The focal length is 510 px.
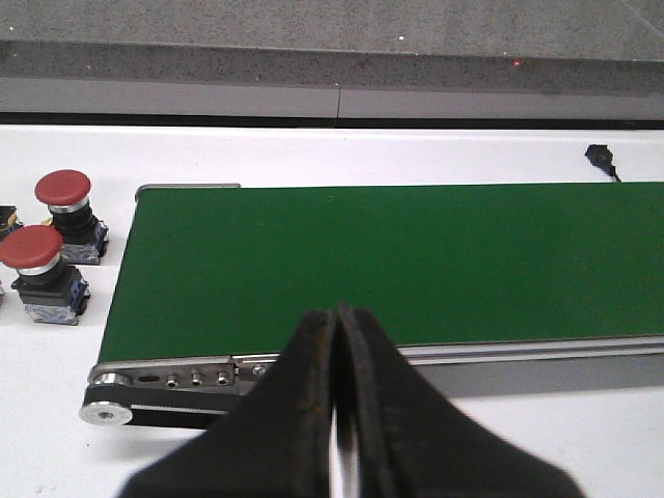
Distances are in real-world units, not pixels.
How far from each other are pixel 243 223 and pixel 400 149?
253 millimetres

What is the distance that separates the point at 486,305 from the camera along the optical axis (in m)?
0.340

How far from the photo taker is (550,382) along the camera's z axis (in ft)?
1.246

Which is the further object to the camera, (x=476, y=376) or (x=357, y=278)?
(x=476, y=376)

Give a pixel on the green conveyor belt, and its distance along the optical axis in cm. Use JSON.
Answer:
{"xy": [394, 259], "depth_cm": 36.4}

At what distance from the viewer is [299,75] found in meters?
0.539

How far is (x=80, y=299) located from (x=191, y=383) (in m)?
0.140

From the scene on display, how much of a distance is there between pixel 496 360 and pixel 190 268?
0.212 meters

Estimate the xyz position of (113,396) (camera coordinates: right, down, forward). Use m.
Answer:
(-0.119, 0.092, 0.277)

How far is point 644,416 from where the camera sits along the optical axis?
1.195ft

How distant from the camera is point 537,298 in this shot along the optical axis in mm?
348

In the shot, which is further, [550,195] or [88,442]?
[550,195]

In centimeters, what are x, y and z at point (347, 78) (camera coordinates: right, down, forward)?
(1.5, -15.8, 54.5)

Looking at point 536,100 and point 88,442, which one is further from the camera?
point 536,100

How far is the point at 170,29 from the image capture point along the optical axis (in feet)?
1.715

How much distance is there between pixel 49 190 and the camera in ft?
1.238

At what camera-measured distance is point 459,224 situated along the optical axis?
1.289 feet

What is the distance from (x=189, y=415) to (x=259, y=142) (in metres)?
0.327
